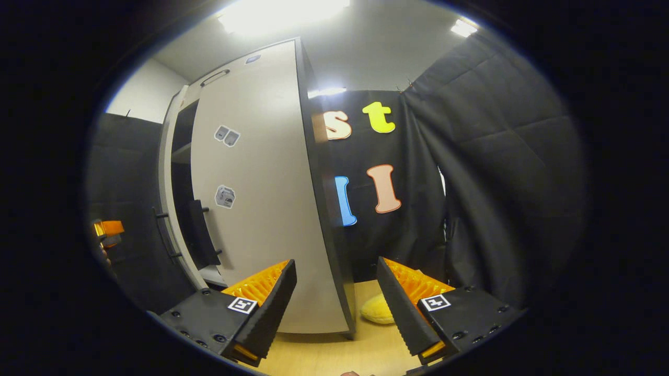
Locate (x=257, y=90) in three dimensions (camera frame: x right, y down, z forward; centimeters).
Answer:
(-15.6, -22.9, 24.4)

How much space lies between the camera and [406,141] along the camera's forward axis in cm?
101.6

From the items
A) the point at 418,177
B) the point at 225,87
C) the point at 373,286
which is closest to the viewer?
the point at 225,87

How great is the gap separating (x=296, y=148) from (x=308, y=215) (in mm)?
122

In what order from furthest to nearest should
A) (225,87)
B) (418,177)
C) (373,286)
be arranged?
(418,177) → (373,286) → (225,87)

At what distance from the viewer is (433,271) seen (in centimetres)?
80.0

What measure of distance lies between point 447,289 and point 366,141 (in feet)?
3.387

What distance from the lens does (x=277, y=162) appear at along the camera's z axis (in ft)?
0.827

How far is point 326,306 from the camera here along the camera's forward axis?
0.266 m

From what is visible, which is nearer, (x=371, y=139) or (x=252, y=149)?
(x=252, y=149)

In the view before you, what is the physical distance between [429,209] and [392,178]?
317 millimetres

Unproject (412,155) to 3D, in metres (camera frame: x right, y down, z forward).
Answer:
(0.499, -0.267, 0.988)

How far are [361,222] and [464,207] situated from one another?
0.586 metres

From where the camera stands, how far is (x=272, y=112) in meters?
0.248

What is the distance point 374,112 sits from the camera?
1.028 metres

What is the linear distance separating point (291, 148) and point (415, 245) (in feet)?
3.318

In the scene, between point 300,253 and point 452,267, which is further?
point 452,267

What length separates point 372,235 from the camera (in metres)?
0.916

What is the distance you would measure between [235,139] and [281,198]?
0.506 feet

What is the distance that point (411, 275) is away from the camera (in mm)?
101

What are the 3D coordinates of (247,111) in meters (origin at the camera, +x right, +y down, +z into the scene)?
(-0.166, -0.171, 0.245)

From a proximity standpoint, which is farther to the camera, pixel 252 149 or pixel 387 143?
pixel 387 143

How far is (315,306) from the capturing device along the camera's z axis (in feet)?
0.874
